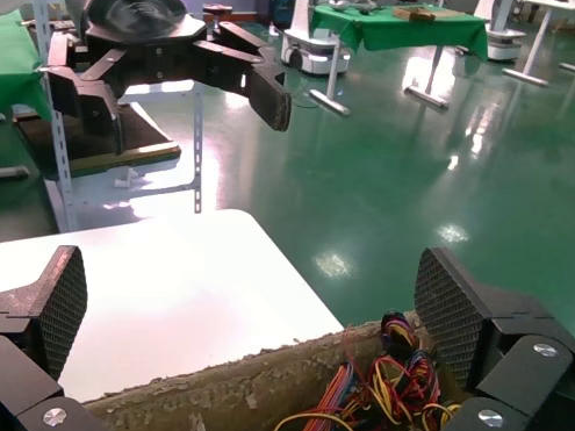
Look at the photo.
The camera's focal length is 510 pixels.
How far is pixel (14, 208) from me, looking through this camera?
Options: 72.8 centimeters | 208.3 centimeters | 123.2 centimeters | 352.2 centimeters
208.3 centimeters
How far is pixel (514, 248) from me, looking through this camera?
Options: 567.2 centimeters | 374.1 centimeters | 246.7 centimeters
246.7 centimeters
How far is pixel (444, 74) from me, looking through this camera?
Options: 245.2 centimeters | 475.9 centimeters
475.9 centimeters
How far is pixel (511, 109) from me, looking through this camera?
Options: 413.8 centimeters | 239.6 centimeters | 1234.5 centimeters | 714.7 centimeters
413.8 centimeters
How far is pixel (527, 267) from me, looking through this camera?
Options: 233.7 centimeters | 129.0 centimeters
233.7 centimeters
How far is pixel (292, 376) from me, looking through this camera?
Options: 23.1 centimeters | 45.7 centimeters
45.7 centimeters
